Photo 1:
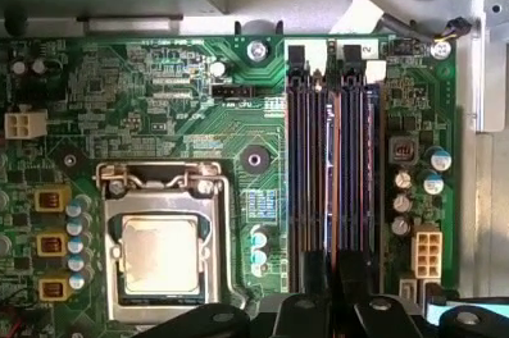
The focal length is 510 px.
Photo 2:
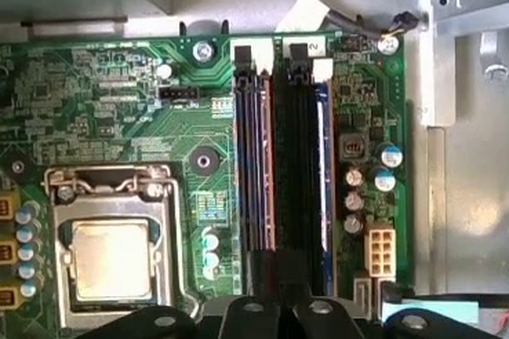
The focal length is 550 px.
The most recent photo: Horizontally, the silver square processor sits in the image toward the left.
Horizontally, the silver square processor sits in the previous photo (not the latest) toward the left.
